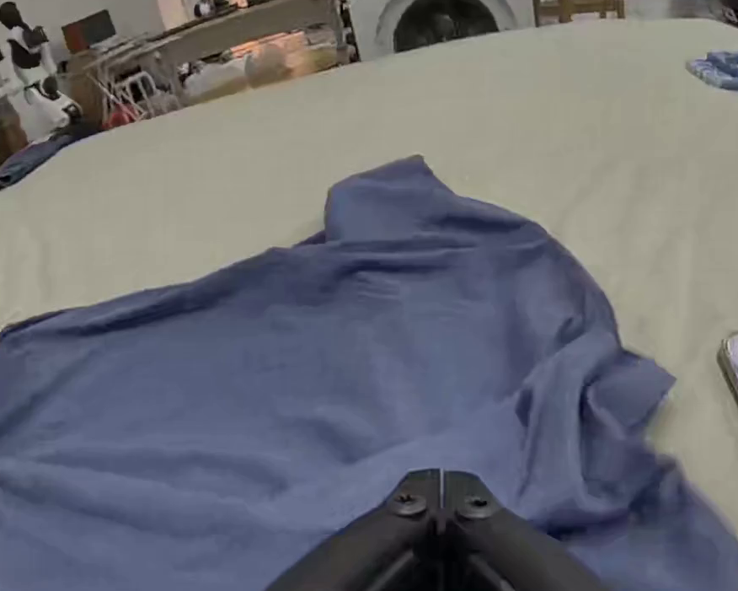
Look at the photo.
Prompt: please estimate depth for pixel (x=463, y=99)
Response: Around 62.3 centimeters.

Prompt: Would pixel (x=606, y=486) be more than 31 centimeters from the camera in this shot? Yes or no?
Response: no

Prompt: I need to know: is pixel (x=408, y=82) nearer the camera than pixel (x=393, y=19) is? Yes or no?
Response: yes

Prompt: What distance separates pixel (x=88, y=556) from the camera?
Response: Approximately 23.2 centimeters.

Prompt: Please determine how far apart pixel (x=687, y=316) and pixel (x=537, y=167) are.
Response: That's roughly 22.9 centimeters.

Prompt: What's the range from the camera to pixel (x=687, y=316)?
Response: Somewhere near 24.8 centimeters.

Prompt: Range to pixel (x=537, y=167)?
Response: Looks like 42.7 centimeters.

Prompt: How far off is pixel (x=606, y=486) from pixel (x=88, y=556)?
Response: Roughly 28.7 centimeters in a straight line.

